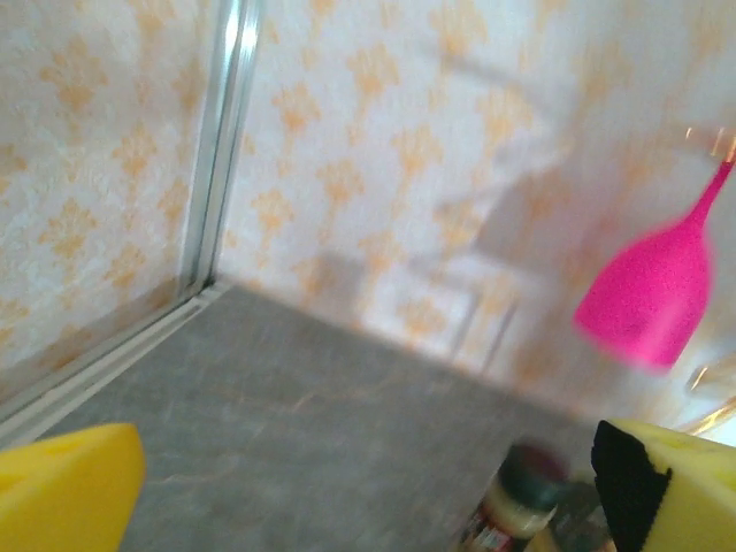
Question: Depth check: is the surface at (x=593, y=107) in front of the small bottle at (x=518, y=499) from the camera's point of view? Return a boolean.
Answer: false

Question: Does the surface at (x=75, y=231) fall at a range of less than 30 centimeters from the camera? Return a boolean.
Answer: false

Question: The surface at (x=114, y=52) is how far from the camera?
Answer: ~35.3 centimeters

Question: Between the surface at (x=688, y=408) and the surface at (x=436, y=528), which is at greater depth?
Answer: the surface at (x=688, y=408)

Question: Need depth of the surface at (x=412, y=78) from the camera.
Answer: ~47.0 centimeters

